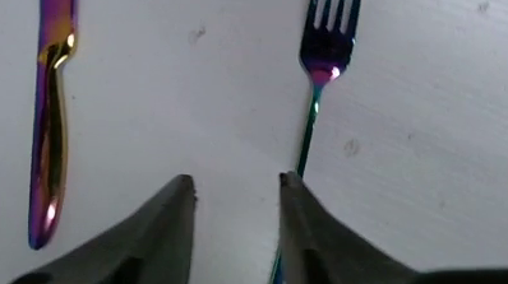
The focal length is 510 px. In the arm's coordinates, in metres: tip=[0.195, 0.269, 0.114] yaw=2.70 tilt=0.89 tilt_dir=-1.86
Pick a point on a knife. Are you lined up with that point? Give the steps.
Knife: pixel (56, 0)
Spot straight below the gripper: (279, 160)
Offset right in the image ≈ -0.108 m
Offset up in the image ≈ 0.078 m
Image right, in the arm's axes = (cos(yaw), sin(yaw)) = (cos(2.70), sin(2.70)) = (-0.904, 0.427)
Image up, in the arm's axes = (-sin(yaw), cos(yaw)) = (-0.427, -0.904)
Move = offset right × image right + offset up × image up = -0.108 × (-0.904, 0.427) + 0.078 × (-0.427, -0.904) = (0.064, -0.117) m
Goal = tip + move = (0.195, 0.269) + (0.064, -0.117) = (0.259, 0.152) m
Length of the move = √(0.064² + (-0.117)²) = 0.133 m
Lined up (within 0.02 m)? 0.133 ≥ 0.02, so no
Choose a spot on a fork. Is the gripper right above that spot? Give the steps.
Fork: pixel (326, 46)
Spot straight below the gripper: (279, 160)
Offset right in the image ≈ 0.022 m
Offset up in the image ≈ 0.051 m
Image right, in the arm's axes = (cos(yaw), sin(yaw)) = (cos(2.70), sin(2.70)) = (-0.904, 0.427)
Image up, in the arm's axes = (-sin(yaw), cos(yaw)) = (-0.427, -0.904)
Move = offset right × image right + offset up × image up = 0.022 × (-0.904, 0.427) + 0.051 × (-0.427, -0.904) = (-0.042, -0.037) m
Goal = tip + move = (0.195, 0.269) + (-0.042, -0.037) = (0.153, 0.232) m
Length of the move = √((-0.042)² + (-0.037)²) = 0.056 m
Lined up (within 0.02 m)? 0.056 ≥ 0.02, so no
